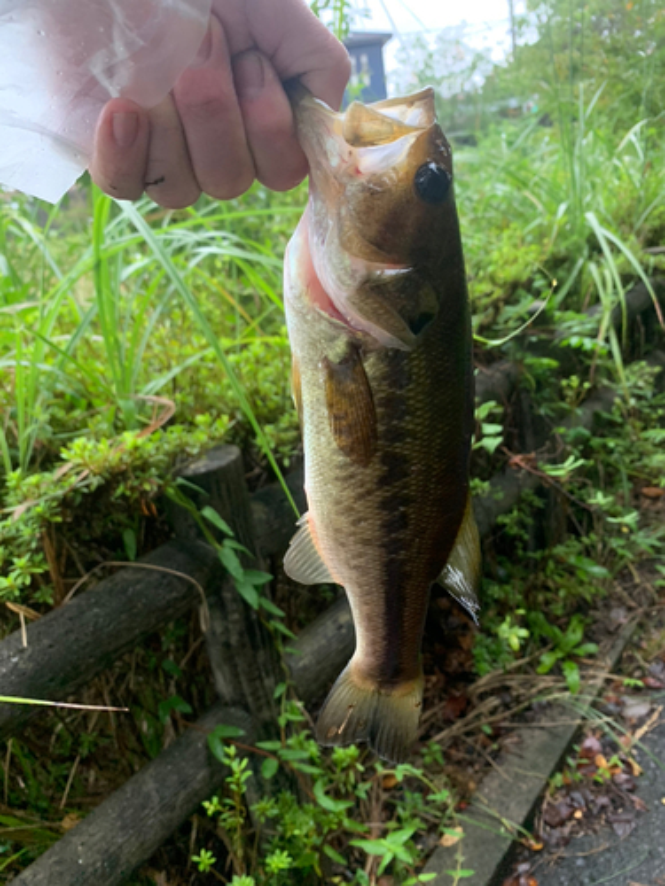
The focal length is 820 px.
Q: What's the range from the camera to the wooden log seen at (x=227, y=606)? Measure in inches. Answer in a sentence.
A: From the lens, the wooden log seen at (x=227, y=606) is about 50.6 in away.
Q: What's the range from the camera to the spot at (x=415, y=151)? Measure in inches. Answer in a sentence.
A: From the lens, the spot at (x=415, y=151) is about 31.8 in away.
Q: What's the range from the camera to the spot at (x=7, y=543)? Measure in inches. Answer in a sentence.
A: From the lens, the spot at (x=7, y=543) is about 42.0 in away.
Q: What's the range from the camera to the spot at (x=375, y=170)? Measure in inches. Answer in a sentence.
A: From the lens, the spot at (x=375, y=170) is about 32.0 in away.
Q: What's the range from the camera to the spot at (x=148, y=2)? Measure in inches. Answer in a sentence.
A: From the lens, the spot at (x=148, y=2) is about 27.9 in away.
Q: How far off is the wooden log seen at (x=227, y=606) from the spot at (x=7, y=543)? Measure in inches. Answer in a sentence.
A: The estimated distance from the wooden log seen at (x=227, y=606) to the spot at (x=7, y=543) is 14.1 in.
